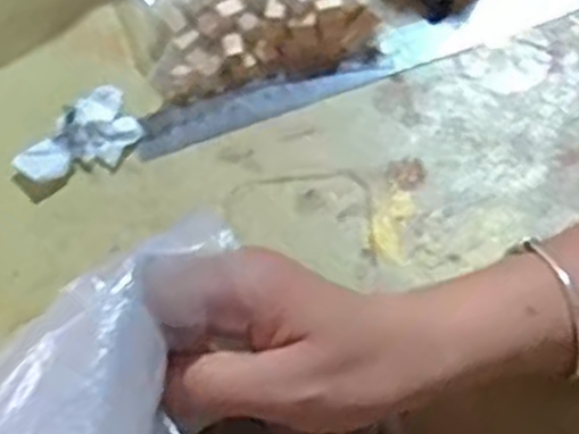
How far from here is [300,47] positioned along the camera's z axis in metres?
0.52

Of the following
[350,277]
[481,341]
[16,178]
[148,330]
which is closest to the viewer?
[148,330]

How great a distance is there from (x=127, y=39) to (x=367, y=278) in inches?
8.40

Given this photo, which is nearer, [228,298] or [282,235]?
[228,298]

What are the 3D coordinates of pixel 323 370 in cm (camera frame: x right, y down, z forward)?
(1.3, 5.6, 32.9)

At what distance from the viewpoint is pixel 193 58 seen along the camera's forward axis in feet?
1.69

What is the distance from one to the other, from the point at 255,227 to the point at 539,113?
0.564 ft

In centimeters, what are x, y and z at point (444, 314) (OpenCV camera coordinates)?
(6.2, 3.9, 35.9)

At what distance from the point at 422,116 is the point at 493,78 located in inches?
1.85

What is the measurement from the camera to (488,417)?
41.3 cm

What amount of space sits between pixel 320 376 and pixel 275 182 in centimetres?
18.1

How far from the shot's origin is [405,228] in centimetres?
47.4

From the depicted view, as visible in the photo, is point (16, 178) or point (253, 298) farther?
point (16, 178)

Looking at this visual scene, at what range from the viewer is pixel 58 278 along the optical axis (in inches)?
18.79

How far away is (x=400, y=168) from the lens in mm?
489

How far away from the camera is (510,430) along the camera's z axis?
415mm

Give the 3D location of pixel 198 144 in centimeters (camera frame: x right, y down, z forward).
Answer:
(-5.2, -4.1, 50.7)

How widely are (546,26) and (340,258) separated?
0.19 m

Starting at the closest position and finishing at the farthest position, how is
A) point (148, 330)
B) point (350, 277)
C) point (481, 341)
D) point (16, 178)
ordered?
point (148, 330) → point (481, 341) → point (350, 277) → point (16, 178)

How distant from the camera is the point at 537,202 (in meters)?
0.47

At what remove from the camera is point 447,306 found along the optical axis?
1.188 ft

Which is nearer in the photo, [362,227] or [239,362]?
[239,362]

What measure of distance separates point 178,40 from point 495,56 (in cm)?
18.5
